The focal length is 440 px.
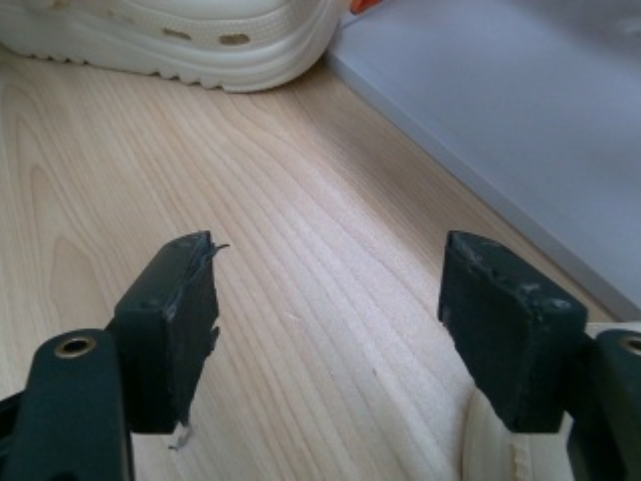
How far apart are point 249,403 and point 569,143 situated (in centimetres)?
18.2

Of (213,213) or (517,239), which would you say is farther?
(213,213)

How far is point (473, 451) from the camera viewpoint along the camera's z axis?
0.152 metres

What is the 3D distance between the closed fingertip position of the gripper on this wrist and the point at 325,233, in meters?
0.091

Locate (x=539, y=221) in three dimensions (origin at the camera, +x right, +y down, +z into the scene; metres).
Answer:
(0.091, -0.008, 0.187)

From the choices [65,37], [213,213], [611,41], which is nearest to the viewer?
[213,213]

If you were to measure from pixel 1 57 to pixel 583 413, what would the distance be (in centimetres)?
39.0

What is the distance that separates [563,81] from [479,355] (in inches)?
7.71

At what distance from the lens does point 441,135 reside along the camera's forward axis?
21.4 cm

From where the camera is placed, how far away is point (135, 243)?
0.687 feet

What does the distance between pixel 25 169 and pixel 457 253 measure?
25.3cm

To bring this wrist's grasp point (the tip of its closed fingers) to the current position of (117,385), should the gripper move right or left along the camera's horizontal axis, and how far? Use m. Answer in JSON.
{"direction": "left", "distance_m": 0.029}

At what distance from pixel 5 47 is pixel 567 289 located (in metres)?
0.390

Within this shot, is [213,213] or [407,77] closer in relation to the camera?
[213,213]

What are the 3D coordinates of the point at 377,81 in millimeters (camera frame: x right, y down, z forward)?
(31, -87, 240)

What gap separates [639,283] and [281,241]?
0.142 m

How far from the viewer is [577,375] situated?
0.072 metres

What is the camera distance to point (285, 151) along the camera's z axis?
9.09 inches

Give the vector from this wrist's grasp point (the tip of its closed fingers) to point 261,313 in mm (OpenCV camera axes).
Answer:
(-27, 25, 73)

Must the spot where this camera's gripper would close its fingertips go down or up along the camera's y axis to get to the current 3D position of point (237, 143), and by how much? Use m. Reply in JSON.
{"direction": "up", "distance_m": 0.060}

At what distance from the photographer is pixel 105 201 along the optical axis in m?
0.224

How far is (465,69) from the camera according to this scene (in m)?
0.239

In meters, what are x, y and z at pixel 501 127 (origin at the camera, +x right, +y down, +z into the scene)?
(0.087, -0.055, 0.215)

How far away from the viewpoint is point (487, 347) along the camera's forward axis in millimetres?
84

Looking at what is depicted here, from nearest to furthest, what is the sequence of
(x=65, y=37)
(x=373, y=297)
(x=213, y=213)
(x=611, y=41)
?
(x=373, y=297) → (x=213, y=213) → (x=611, y=41) → (x=65, y=37)

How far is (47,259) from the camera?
0.209 meters

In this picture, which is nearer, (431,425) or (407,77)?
(431,425)
